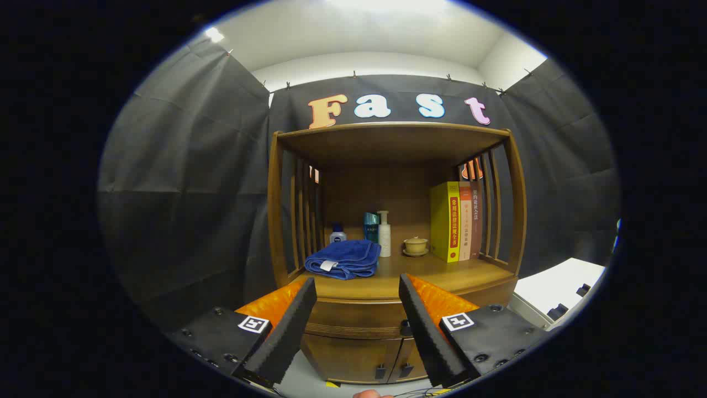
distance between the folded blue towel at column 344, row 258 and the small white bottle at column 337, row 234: 197 mm
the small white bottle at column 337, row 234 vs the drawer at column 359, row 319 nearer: The drawer
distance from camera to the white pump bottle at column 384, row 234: 618 mm
